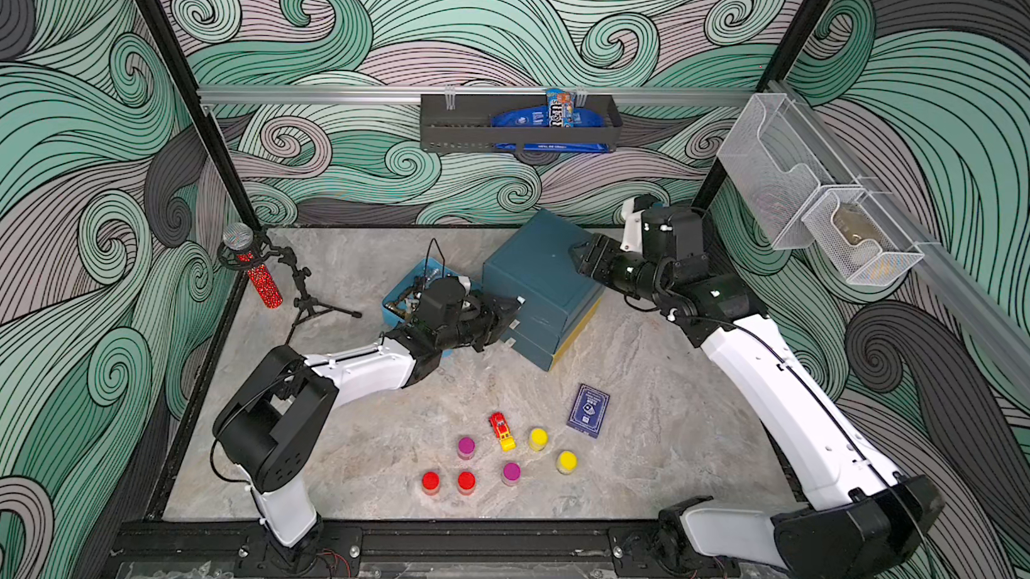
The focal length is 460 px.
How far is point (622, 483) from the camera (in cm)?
82.0
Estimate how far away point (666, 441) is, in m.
0.874
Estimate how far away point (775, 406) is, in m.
0.448
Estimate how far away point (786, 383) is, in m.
0.448
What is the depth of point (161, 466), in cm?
88.9
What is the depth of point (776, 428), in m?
0.453
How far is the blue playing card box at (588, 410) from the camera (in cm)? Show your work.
Opposite edges: (581, 432), (594, 388)
Physical size ≈ 9.2 cm
Apparent size = sqrt((594 - 581)^2 + (432 - 388)^2) = 46 px
Distance from the camera = focal length * physical size / apparent size = 460 * 9.2 / 46 = 92.0 cm
